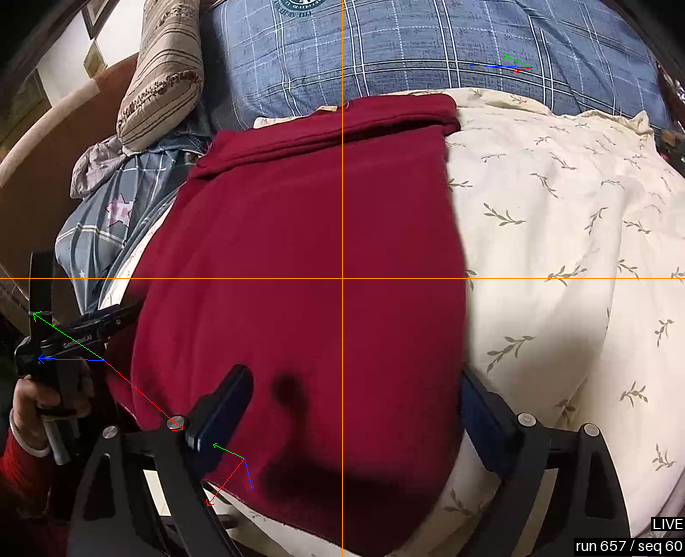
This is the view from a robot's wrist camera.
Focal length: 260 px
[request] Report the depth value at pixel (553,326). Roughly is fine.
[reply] roughly 91 millimeters
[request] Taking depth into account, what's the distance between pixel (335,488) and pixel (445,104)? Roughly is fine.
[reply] roughly 347 millimeters
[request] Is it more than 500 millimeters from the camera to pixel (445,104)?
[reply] no
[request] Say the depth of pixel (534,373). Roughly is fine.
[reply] roughly 87 millimeters
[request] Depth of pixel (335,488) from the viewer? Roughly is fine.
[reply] roughly 87 millimeters
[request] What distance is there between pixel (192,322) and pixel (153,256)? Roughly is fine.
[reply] roughly 125 millimeters
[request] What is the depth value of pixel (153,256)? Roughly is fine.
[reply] roughly 216 millimeters
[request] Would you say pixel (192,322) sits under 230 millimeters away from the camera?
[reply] yes
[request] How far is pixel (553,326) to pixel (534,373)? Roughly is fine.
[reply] roughly 24 millimeters
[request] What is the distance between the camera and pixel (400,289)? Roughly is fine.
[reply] roughly 124 millimeters
